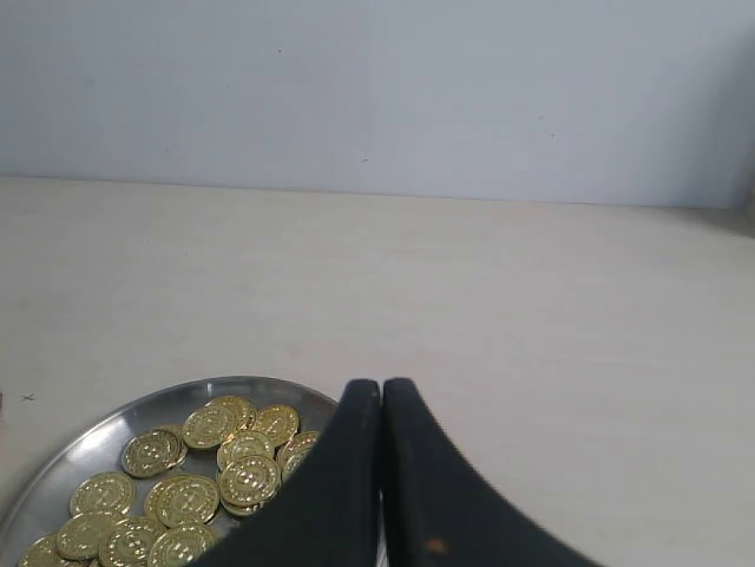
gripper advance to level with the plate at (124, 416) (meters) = 0.220
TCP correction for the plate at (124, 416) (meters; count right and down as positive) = -0.159, 0.155
